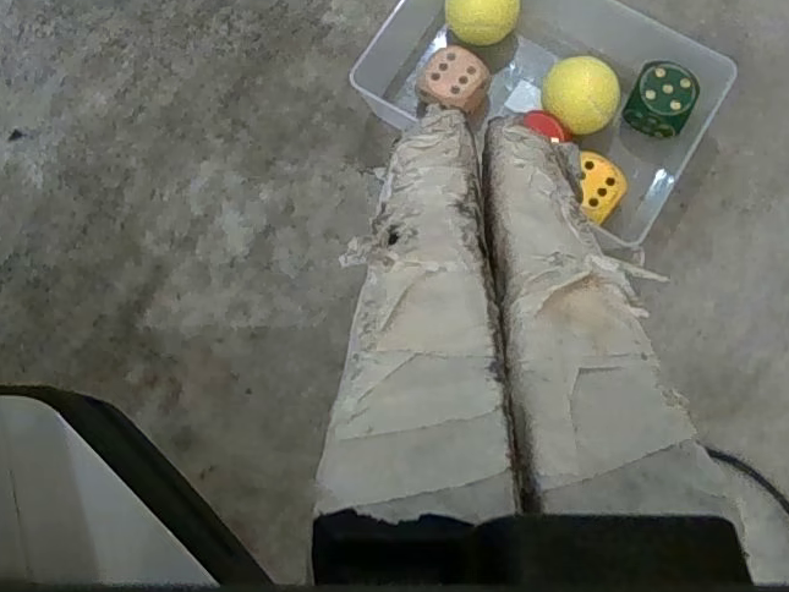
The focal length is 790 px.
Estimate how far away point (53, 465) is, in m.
0.387
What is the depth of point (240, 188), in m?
0.680
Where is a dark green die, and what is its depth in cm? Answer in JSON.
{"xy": [664, 94], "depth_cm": 63.1}
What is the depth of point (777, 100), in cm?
67.9
